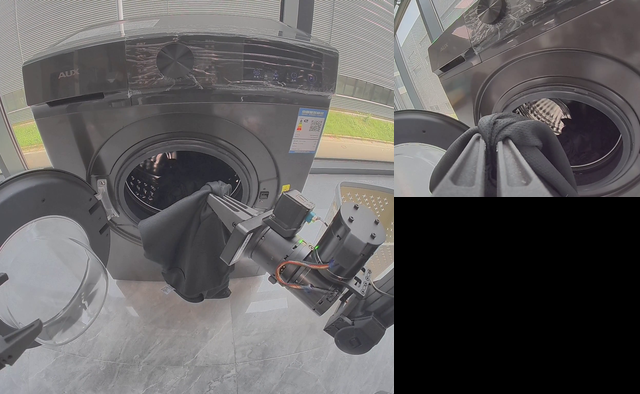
Estimate how far pixel 594,84 lies from the garment @ 529,138 in the physical scene. No need to be exact. Reply in plain English.
=> Approximately 183 mm.
what is distance of the garment @ 529,138 to the camera
No need to be exact. Reply in plain English.
=> 88 mm from the camera.
Which is at a greater distance from the camera, pixel 531,64 or pixel 510,21? Reply in plain English.
=> Pixel 531,64 is farther.
Between pixel 439,107 and pixel 556,59, what's closest to the camera? Reply in plain English.
=> Pixel 556,59.
Does the camera see pixel 582,99 from a shorter distance than pixel 438,104?
=> Yep.
